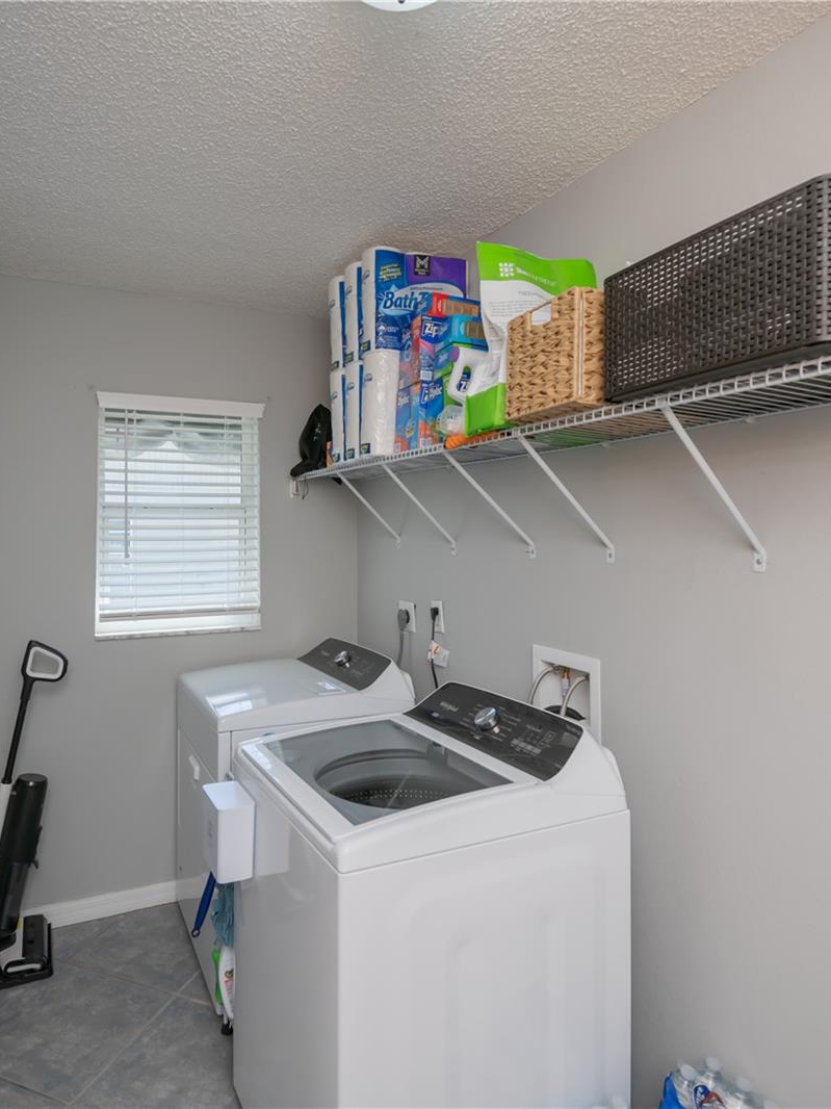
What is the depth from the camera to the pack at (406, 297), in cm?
205.2
